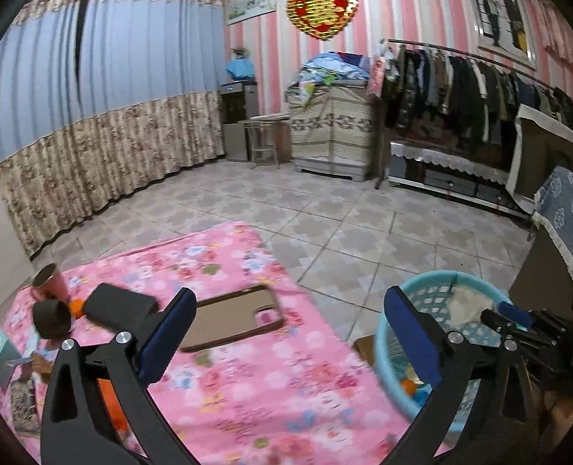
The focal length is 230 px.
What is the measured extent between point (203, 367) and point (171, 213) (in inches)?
65.07

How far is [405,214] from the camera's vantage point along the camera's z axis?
145.2 cm

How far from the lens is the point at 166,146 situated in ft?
7.380

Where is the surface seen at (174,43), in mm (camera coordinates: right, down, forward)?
(-1294, -2150, 1726)

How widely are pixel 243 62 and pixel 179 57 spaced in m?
0.800

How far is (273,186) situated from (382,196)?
0.924 metres

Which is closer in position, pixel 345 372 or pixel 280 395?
pixel 280 395

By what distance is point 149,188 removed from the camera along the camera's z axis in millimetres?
2191

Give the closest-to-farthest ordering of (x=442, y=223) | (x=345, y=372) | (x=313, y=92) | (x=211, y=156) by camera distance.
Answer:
(x=345, y=372) → (x=442, y=223) → (x=313, y=92) → (x=211, y=156)

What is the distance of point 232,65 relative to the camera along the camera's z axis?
7.228ft

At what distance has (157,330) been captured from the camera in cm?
7.1

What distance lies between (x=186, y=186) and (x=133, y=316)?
2087 millimetres

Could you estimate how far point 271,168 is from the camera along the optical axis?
2.434 metres

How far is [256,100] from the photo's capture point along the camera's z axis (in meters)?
2.514

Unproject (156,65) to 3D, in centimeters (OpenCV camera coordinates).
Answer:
(-142.2, -179.6, 170.2)

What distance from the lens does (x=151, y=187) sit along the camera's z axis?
88.00 inches

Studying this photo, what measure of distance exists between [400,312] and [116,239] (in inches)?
71.15

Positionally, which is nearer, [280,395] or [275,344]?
[280,395]

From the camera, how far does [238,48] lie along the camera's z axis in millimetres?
2172

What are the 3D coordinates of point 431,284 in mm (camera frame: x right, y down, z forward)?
(221, 82, 296)

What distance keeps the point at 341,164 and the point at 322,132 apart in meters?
0.330

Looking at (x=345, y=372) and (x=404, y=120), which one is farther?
(x=404, y=120)

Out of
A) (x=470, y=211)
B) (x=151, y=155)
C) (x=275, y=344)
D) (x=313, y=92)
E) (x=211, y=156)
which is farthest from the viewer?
(x=211, y=156)
